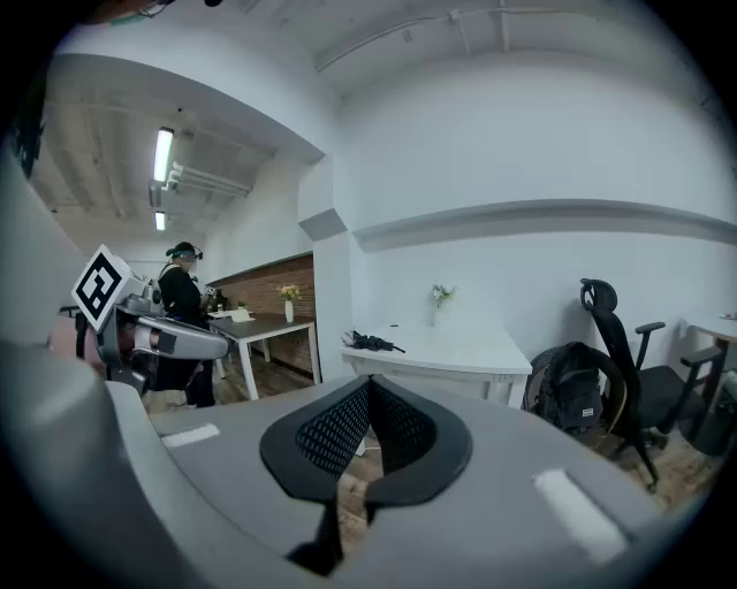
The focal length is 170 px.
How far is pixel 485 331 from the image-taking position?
0.875 m

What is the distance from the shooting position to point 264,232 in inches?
80.41

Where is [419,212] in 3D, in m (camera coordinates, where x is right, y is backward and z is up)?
(0.313, -1.014, 0.491)

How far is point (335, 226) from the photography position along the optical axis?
1258mm

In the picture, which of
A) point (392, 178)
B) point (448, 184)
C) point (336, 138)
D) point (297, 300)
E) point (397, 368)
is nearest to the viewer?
point (397, 368)

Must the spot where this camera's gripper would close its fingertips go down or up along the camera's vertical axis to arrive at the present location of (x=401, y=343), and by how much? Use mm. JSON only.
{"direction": "down", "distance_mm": 213}

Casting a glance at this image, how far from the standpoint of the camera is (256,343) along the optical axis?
2.500 m

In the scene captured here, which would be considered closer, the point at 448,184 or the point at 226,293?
the point at 448,184

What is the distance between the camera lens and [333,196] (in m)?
1.133

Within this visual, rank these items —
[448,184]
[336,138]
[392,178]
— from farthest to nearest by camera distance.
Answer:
[336,138]
[392,178]
[448,184]

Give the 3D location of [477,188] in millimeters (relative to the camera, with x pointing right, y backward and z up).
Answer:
(625, -831, 597)

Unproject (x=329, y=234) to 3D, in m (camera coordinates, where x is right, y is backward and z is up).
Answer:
(-0.321, -1.344, 0.455)

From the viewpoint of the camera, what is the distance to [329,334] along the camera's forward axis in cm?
139.1

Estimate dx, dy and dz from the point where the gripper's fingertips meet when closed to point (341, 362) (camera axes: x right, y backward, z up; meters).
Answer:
(-0.224, -1.236, -0.538)

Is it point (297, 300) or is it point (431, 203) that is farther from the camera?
point (297, 300)

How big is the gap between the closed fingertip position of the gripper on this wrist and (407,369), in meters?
0.637

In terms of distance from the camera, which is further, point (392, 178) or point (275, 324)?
point (275, 324)

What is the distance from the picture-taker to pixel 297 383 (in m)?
1.741

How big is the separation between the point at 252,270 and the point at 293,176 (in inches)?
63.49

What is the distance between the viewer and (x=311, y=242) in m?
1.573

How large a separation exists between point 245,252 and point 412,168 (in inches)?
102.88

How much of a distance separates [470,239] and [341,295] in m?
0.983

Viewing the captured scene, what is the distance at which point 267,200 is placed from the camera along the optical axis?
2.011m

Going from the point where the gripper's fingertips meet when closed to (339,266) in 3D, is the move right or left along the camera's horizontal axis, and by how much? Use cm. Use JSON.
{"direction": "left", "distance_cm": 22.9}

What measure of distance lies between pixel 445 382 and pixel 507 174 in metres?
1.405

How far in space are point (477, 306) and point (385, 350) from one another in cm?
68.1

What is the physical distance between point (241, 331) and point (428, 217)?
66.98 inches
